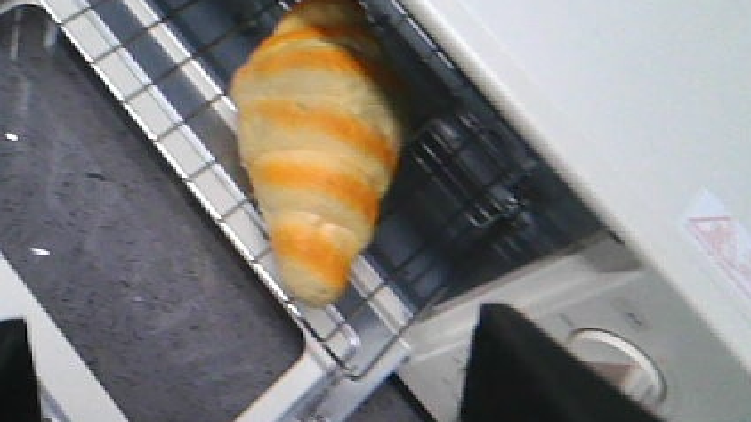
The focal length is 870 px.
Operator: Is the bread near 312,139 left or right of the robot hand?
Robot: From what I can see, right.
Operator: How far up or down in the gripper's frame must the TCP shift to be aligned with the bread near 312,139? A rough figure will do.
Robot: Go 2 inches down.
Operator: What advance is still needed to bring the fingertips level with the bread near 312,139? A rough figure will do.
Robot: It's 9 inches.
